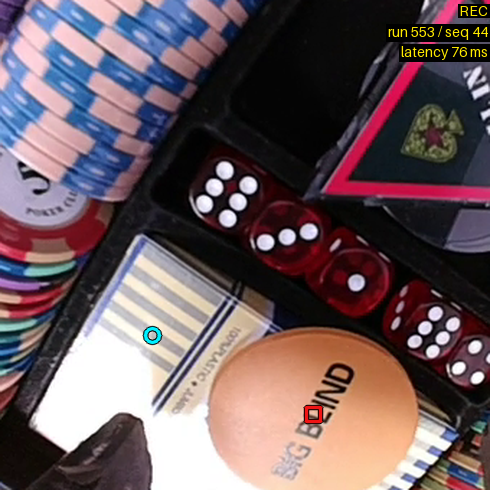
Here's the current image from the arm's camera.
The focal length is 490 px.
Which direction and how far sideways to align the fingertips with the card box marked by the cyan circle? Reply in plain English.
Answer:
About 0.036 metres left.
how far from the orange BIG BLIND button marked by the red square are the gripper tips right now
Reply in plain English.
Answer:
Around 0.008 metres, I'd say.
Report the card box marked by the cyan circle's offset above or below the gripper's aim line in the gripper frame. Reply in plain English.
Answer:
Should be 0.016 metres up.
